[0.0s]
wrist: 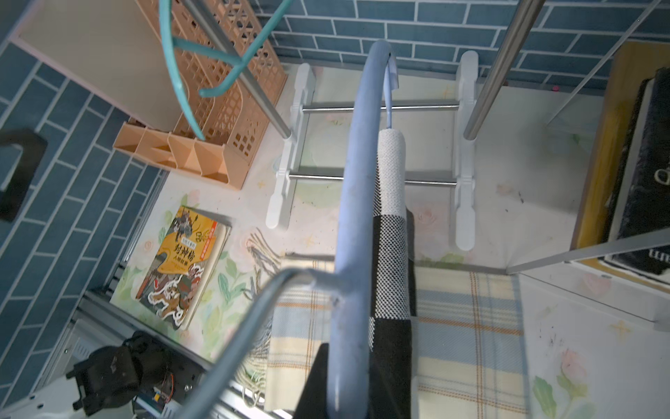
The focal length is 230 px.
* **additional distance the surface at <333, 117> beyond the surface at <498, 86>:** 26.0 cm.
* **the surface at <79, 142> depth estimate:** 52.3 cm.
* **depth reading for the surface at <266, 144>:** 59.7 cm.
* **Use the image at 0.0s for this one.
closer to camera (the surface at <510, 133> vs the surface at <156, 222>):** The surface at <510, 133>.
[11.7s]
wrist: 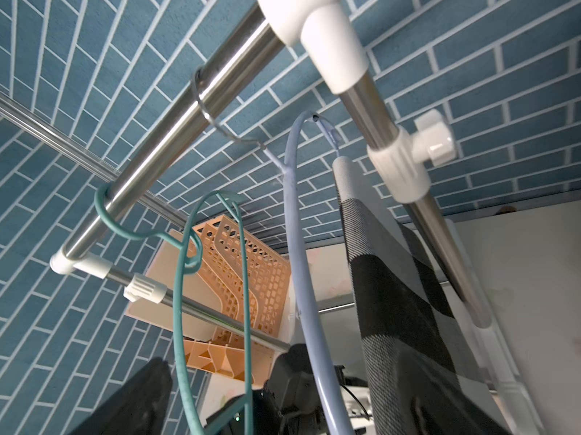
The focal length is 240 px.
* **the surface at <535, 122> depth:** 38.2 cm.
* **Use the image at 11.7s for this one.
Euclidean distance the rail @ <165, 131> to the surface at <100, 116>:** 51.8 cm.
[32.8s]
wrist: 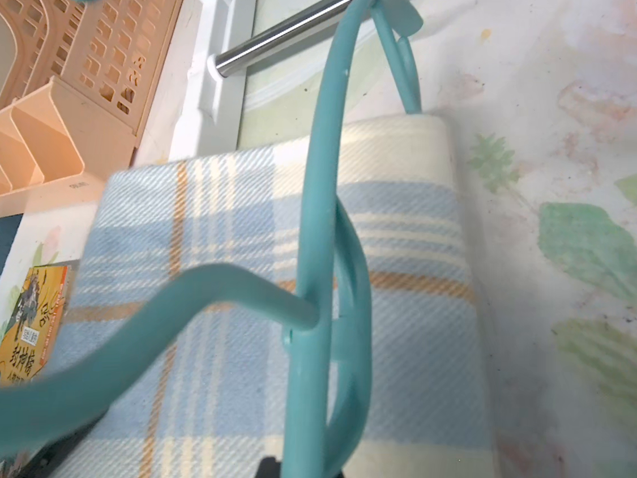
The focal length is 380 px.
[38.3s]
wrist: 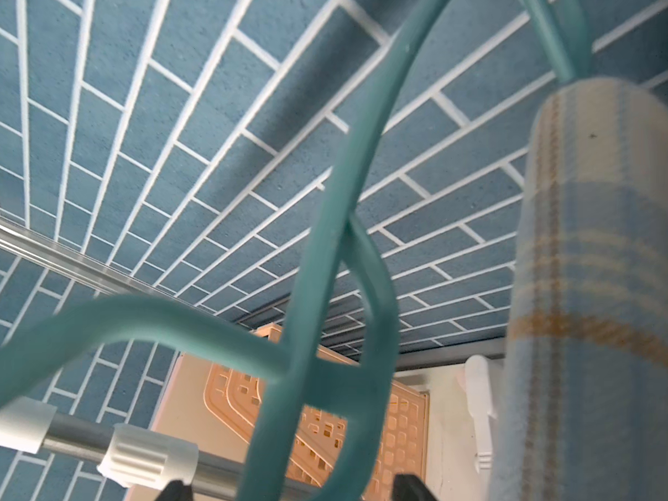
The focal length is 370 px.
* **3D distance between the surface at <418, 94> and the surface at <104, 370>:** 58.1 cm.
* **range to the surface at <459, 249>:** 39.7 cm.
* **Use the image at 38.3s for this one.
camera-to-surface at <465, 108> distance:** 27.3 cm.
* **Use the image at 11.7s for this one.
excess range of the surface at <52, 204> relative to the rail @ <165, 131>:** 40.5 cm.
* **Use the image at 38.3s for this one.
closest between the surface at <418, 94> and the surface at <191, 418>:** The surface at <418, 94>.
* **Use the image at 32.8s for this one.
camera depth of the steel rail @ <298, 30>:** 29.4 cm.
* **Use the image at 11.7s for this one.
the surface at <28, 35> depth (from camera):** 42.2 cm.
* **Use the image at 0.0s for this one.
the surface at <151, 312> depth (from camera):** 54.4 cm.
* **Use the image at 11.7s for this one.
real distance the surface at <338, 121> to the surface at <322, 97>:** 5.0 cm.
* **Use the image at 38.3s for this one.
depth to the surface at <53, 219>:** 48.3 cm.
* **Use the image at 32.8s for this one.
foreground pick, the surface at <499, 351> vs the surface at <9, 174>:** The surface at <499, 351>.
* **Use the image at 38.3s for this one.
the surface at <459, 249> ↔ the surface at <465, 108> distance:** 15.7 cm.
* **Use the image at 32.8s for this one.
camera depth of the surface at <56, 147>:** 39.1 cm.
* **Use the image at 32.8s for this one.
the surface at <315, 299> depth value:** 8.3 cm.
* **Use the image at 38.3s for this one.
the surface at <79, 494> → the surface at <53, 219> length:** 37.5 cm.
